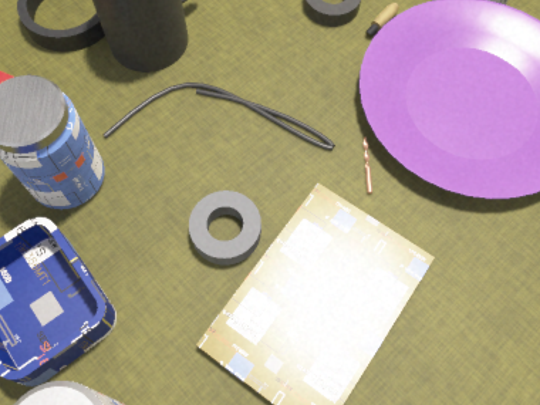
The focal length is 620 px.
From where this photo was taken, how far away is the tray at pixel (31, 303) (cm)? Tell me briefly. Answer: Looks like 52.6 centimeters.
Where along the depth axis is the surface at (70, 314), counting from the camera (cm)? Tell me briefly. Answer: About 52.2 centimeters from the camera.
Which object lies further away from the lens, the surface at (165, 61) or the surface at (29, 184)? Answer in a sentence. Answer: The farther one is the surface at (165, 61).
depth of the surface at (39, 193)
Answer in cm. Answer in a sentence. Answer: I'd estimate 52.7 centimeters.
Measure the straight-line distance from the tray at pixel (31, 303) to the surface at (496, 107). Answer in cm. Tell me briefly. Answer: Somewhere around 46.5 centimeters.
